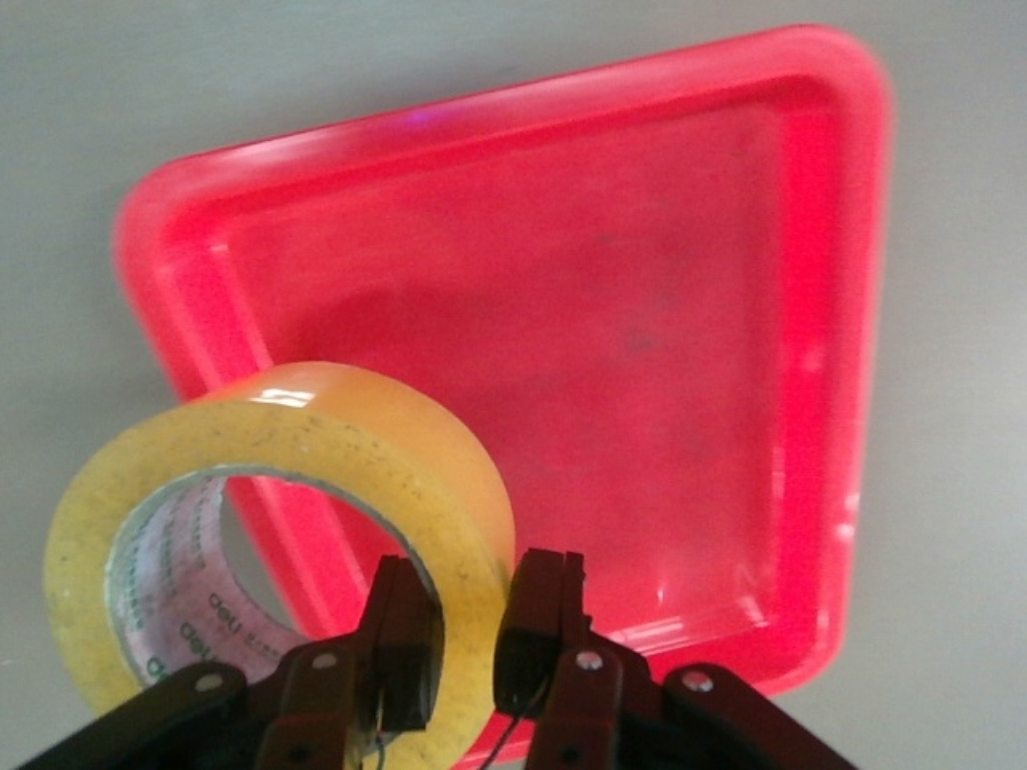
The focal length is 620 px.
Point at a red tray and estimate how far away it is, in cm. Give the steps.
Pixel: (615, 260)
Edges: (135, 308), (868, 365)
Size in pixels = √((868 − 135)² + (365 − 308)²) = 735 px
Physical size ≈ 27.8 cm
Distance from the camera = focal length × physical size / size in pixels = 620 × 27.8 / 735 = 23.5 cm
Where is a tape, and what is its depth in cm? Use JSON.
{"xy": [148, 600], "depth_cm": 15.4}
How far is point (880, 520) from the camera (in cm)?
33.8
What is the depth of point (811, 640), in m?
0.338
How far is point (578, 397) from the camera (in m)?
0.278
